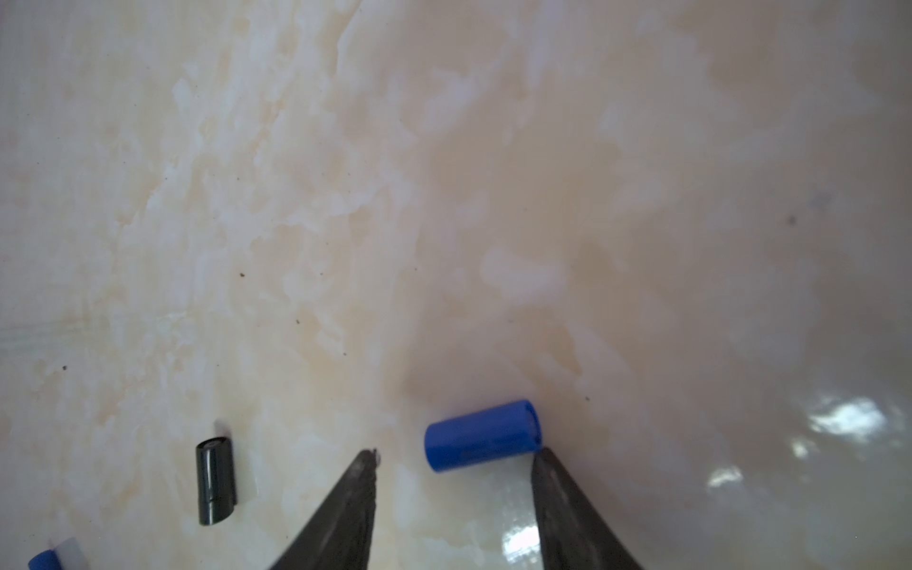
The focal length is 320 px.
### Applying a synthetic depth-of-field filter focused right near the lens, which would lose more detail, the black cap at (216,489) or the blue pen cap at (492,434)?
the black cap

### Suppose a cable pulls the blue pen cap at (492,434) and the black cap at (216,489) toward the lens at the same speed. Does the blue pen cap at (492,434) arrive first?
yes

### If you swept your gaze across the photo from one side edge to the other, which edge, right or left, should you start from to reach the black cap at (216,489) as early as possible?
left

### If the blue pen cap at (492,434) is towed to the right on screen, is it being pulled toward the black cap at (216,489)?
no

